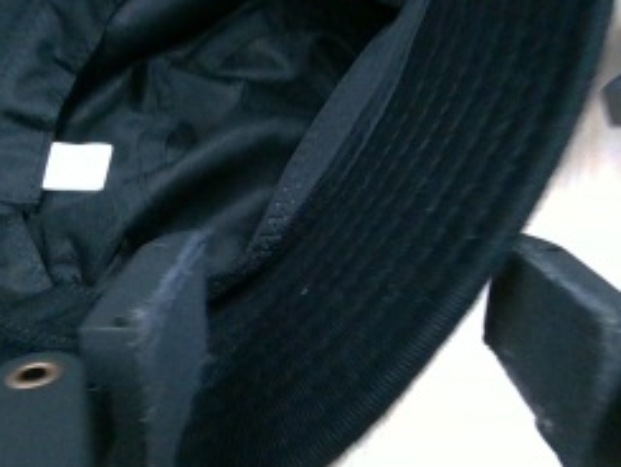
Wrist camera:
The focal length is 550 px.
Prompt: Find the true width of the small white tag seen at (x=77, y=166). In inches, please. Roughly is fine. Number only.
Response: 1

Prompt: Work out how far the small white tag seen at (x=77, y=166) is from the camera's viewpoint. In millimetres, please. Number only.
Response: 252

